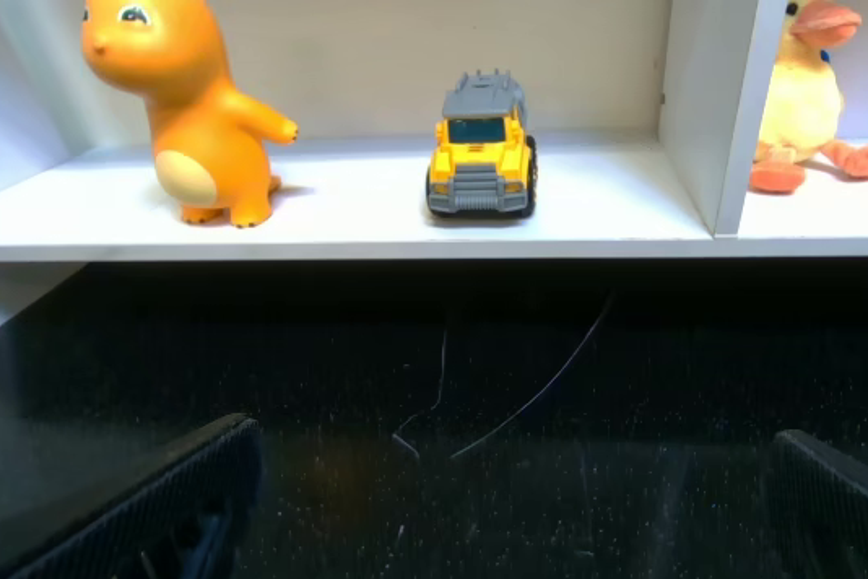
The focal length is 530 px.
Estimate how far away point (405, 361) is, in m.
0.356
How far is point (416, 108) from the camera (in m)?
0.460
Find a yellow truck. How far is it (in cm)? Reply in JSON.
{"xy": [483, 173], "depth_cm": 28.9}
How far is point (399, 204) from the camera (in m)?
0.348
